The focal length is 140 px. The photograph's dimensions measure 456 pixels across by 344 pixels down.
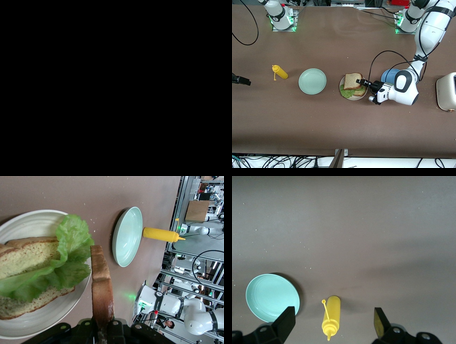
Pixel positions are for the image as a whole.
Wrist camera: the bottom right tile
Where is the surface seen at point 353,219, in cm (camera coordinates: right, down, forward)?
(2.9, -13.0, 43.1)

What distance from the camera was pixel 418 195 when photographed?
40.5 centimetres

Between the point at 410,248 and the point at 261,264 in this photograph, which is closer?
the point at 410,248

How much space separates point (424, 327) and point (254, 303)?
64.5 cm

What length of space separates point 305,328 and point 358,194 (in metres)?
0.532

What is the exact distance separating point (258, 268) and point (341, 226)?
338mm

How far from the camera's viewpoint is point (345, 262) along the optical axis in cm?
46.4

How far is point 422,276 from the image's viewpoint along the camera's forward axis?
1.507ft

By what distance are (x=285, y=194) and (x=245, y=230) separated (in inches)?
7.41

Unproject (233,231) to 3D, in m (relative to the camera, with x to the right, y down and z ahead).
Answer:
(-0.383, -0.099, 0.462)

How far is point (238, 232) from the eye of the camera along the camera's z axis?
0.462 metres

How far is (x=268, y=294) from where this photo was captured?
0.504m

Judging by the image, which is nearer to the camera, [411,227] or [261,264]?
[411,227]

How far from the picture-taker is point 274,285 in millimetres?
492

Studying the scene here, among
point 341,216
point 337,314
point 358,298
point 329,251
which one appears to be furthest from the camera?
point 358,298

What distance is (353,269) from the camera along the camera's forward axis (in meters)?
0.468

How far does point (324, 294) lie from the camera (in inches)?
19.52
